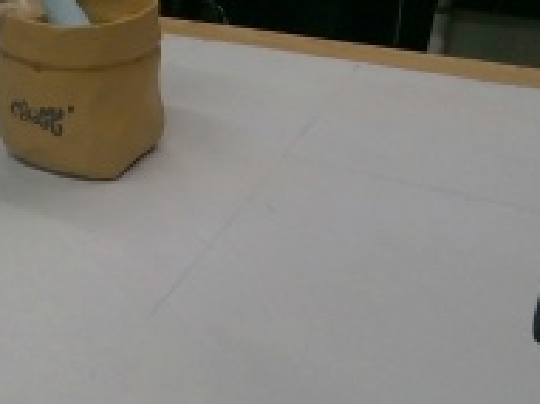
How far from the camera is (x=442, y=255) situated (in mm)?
256

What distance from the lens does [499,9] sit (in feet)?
5.359

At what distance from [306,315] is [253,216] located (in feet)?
0.211

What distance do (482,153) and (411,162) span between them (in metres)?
0.039

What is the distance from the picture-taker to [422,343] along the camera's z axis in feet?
0.701

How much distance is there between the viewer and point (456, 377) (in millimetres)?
202

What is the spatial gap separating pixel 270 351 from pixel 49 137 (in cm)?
14.9

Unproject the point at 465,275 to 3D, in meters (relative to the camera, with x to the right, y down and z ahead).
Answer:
(0.073, 0.028, 0.246)

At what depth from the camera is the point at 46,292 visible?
0.222 meters

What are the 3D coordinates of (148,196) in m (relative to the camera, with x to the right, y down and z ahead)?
(-0.057, -0.003, 0.283)

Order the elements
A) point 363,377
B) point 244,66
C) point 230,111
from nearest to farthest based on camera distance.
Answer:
1. point 363,377
2. point 230,111
3. point 244,66

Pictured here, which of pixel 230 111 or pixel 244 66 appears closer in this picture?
pixel 230 111

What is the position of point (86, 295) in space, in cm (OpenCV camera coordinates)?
(-6.9, 3.5, 22.3)

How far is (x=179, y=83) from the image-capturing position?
1.315ft

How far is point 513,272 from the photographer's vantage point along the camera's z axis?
24.9 centimetres

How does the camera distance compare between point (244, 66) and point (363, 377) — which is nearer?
point (363, 377)

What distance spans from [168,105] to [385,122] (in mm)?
128

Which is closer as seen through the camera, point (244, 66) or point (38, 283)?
point (38, 283)

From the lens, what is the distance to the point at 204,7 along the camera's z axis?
77.75 inches

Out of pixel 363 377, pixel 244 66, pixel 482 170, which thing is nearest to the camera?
pixel 363 377

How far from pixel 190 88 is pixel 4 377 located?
245 millimetres

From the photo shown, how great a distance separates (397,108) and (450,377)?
20.6 centimetres

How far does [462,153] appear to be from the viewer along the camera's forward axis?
0.329m
